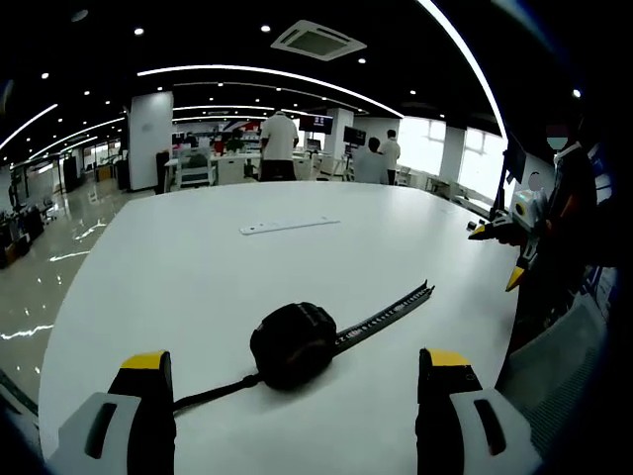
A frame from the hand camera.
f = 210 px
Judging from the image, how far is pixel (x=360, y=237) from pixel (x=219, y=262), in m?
Close to 0.345 m.
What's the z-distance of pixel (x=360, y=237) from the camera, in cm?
Roughly 52.5 cm.
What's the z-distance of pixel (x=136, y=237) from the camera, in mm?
Somewhere near 408 mm.
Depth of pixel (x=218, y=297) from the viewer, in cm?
Looks like 29.0 cm.
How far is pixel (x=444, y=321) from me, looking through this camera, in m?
Looks like 0.284 m.
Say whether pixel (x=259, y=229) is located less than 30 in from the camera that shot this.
Yes
